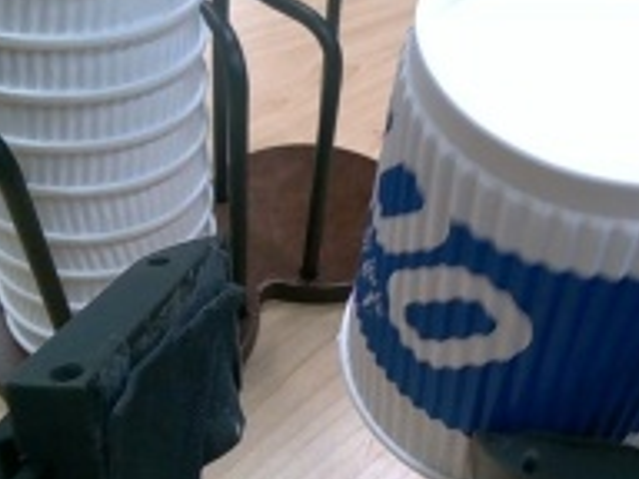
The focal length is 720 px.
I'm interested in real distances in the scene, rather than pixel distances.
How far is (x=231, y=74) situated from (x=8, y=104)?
0.212 ft

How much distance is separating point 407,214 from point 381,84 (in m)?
0.38

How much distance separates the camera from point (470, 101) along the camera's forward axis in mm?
91

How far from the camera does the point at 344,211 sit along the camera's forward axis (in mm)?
357

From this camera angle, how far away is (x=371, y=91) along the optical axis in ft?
1.53

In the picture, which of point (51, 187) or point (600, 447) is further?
point (51, 187)

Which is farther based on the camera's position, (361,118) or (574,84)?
(361,118)

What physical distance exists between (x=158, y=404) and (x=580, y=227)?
2.16 inches

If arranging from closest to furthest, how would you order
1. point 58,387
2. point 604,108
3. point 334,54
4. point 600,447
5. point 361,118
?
1. point 58,387
2. point 604,108
3. point 600,447
4. point 334,54
5. point 361,118

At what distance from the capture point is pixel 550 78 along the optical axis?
9.4 cm

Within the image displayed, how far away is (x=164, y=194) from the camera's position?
0.783 ft

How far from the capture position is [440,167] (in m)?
0.10

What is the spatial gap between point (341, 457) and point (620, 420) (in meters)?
0.16

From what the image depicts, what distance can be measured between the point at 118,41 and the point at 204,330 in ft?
0.42

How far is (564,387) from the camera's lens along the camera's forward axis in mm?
114

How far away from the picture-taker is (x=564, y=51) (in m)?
0.10

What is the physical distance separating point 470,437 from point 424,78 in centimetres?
7.0

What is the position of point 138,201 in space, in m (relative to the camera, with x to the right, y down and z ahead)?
(-0.054, -0.011, 0.233)

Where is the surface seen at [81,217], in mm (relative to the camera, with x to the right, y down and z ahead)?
(-69, -6, 228)

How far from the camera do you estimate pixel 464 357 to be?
0.385 ft

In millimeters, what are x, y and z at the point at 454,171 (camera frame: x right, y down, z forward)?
(18, -9, 96)

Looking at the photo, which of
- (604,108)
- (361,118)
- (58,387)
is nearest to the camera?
(58,387)

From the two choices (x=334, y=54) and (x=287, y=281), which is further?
(x=287, y=281)
